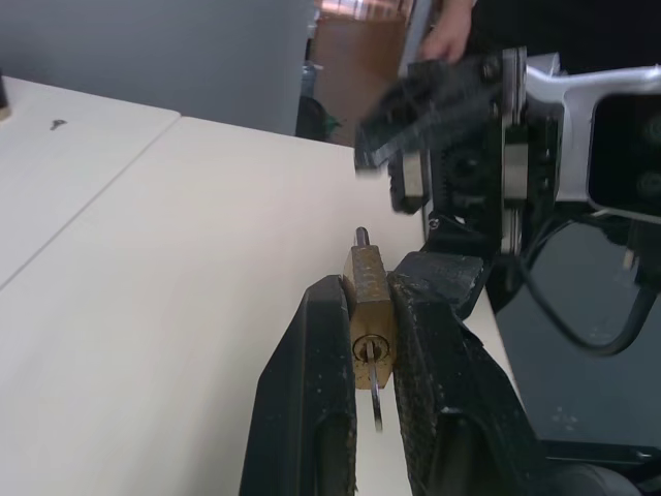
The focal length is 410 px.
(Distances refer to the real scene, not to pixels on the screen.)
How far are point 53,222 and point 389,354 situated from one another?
1.242ft

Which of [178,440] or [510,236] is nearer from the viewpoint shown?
[510,236]

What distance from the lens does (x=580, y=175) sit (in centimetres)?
14.1

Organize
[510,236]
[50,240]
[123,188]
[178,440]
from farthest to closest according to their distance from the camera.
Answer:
[123,188], [50,240], [178,440], [510,236]

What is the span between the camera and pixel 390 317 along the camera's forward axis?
3.44 inches

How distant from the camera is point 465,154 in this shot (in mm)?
147

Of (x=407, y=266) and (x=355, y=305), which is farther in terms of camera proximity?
(x=407, y=266)

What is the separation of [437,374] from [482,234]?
4.23 inches

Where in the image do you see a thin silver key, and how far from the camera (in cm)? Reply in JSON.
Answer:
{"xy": [375, 400], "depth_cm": 9.0}

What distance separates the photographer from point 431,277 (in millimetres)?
163

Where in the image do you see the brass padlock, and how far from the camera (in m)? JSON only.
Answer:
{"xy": [370, 296], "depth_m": 0.088}

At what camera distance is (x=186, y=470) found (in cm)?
21.6

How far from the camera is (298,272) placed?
351 millimetres

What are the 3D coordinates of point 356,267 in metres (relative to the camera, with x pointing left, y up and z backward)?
(-0.006, -0.004, -0.100)

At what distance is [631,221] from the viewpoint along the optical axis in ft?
0.48

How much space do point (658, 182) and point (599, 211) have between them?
21 mm

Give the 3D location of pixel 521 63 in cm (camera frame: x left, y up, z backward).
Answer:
(-6.6, 6.5, -14.0)

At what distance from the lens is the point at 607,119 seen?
13.1cm
